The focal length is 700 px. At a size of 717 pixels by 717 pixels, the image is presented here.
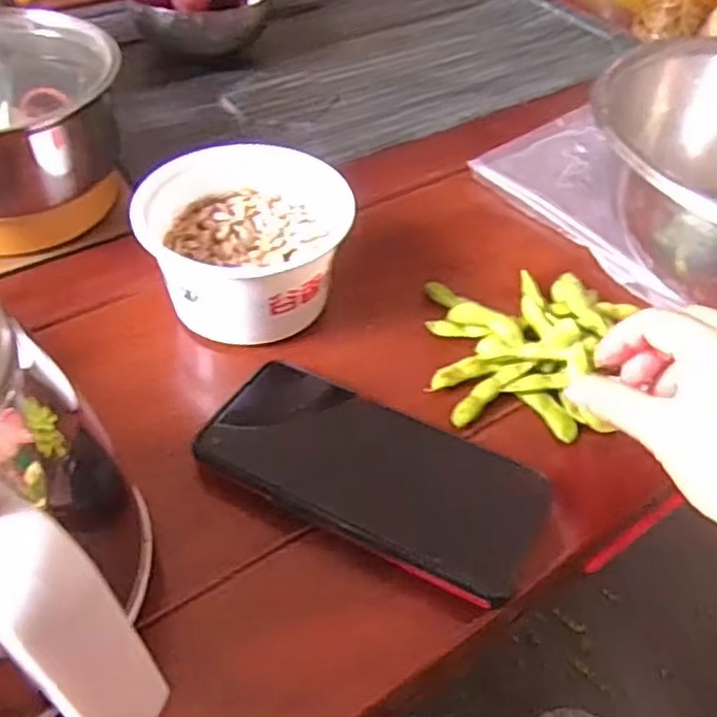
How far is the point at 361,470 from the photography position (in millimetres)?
453

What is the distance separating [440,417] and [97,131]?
0.29m

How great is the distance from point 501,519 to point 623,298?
166mm

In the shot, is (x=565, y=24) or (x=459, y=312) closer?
(x=459, y=312)

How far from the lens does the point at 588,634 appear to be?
1021 millimetres

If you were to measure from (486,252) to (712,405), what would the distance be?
0.700 ft

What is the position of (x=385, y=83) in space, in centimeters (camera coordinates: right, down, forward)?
(2.6, -25.7, 65.8)

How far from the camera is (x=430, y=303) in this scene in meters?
0.44

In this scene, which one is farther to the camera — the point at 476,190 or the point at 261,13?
the point at 261,13

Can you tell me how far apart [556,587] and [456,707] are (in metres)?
0.23

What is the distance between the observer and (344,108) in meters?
0.61

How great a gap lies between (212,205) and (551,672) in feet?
2.85

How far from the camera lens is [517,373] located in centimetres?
38.8

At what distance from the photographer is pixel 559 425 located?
1.217 feet

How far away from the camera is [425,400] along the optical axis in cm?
38.1

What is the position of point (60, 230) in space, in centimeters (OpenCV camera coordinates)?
(-19.6, -8.4, 46.1)

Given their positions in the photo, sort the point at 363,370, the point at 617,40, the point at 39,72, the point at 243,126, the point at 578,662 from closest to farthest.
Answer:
the point at 363,370 < the point at 39,72 < the point at 243,126 < the point at 617,40 < the point at 578,662

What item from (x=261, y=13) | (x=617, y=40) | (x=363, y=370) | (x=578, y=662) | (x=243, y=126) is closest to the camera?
(x=363, y=370)

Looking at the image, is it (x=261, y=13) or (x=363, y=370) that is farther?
(x=261, y=13)

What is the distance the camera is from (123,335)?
0.42m

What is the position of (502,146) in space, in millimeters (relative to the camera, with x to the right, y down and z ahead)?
(112, -165, 547)

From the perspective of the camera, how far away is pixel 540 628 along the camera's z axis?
1026 mm

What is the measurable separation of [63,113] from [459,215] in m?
0.27
